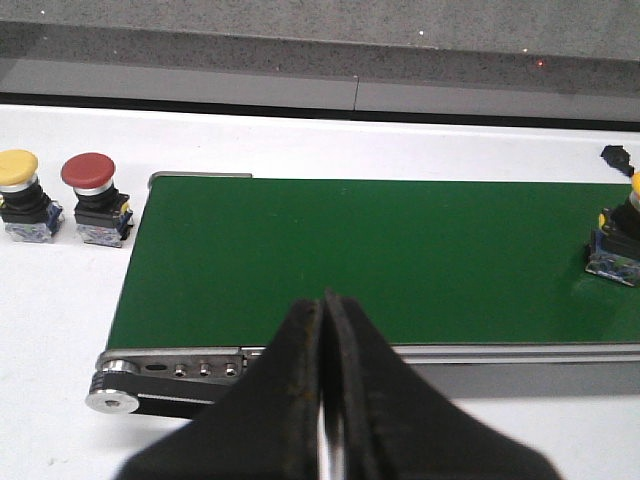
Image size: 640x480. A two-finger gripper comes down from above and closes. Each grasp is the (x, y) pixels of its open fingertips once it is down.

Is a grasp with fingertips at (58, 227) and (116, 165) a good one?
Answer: Yes

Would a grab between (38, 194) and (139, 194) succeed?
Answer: No

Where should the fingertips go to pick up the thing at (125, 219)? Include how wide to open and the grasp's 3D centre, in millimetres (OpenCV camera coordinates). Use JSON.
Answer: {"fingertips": [[56, 208], [136, 186]], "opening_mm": 61, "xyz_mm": [-180, -17, 398]}

